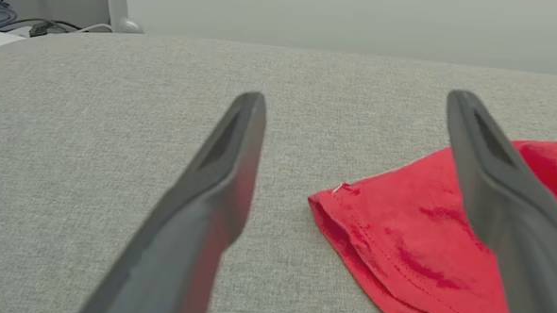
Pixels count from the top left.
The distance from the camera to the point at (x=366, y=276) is 265 mm.
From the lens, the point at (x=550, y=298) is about 61 mm away.
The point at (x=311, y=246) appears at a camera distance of 280 mm.
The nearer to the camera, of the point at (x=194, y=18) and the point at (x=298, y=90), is the point at (x=298, y=90).
